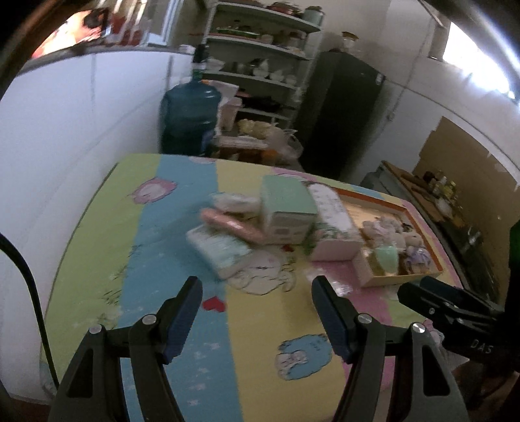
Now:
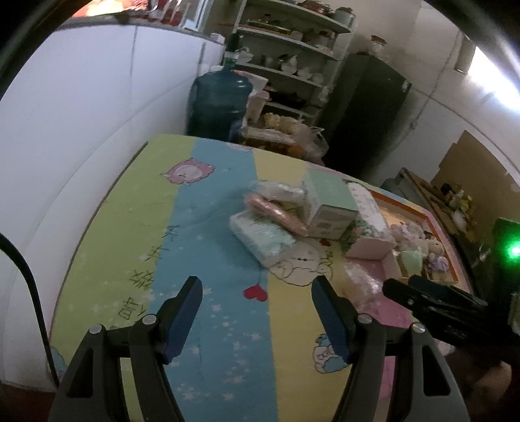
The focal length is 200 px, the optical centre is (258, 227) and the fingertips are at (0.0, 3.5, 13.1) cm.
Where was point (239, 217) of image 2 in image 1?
[195, 231]
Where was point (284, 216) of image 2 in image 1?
[239, 227]
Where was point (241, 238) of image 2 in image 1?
[197, 252]
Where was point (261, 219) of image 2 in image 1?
[217, 232]
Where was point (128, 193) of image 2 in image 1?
[99, 217]
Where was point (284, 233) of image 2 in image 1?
[240, 244]
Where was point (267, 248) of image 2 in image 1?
[221, 260]
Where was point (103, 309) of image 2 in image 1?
[81, 325]
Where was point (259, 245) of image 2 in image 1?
[213, 258]
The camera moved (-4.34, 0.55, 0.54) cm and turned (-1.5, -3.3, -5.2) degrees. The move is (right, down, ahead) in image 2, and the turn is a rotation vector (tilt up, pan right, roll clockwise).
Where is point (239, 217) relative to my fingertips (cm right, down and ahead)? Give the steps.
Match in image 1: (195, 231)
Lens distortion: too large to triangulate
Estimated depth: about 24.9 cm
Right of the camera = (x - centre x) * depth / focal length = (239 - 258) * 24.9 / 200 = -2.4 cm
Down from the camera = (y - centre y) * depth / focal length = (217 - 227) * 24.9 / 200 = -1.2 cm
From the fingertips = (right, down, depth) - fingertips = (-2.4, -1.2, 24.9) - (0.0, 3.5, 13.1) = (-2.4, -4.7, 11.8) cm
Between the fingers? no
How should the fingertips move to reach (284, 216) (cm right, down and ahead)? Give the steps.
Match in image 1: (239, 227)
Lens distortion: small
With the camera's turn undone = (239, 227) rotated by (1.5, 3.3, 5.2) degrees = (251, 221)
Parallax in x = 251 - 284 = -33 px
Pixels from centre = 251 - 258 = -7 px
Depth = (focal length * move right - pixels from centre * move ahead) / parallax = (200 * (-4.34) - (-7) * 0.54) / (-33) = (-868 - (-3.78)) / (-33) = -864.22 / (-33) = 26.2 cm
Right of the camera = (x - centre x) * depth / focal length = (284 - 258) * 26.2 / 200 = 3.4 cm
Down from the camera = (y - centre y) * depth / focal length = (216 - 227) * 26.2 / 200 = -1.4 cm
From the fingertips = (right, down, depth) - fingertips = (3.4, -1.4, 26.2) - (0.0, 3.5, 13.1) = (3.4, -4.9, 13.1) cm
Between the fingers? no
